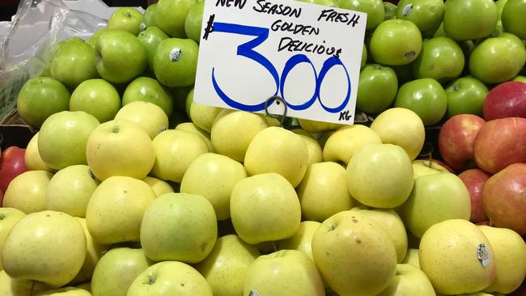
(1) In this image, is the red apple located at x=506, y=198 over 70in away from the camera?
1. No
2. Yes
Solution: 1
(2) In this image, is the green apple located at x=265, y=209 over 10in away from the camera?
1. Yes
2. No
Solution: 1
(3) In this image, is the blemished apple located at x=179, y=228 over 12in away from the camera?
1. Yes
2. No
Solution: 1
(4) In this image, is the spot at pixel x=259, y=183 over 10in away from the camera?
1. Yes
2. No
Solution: 1
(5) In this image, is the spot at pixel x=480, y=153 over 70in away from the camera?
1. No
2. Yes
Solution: 1
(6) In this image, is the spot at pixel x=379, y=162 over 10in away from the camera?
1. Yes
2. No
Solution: 1
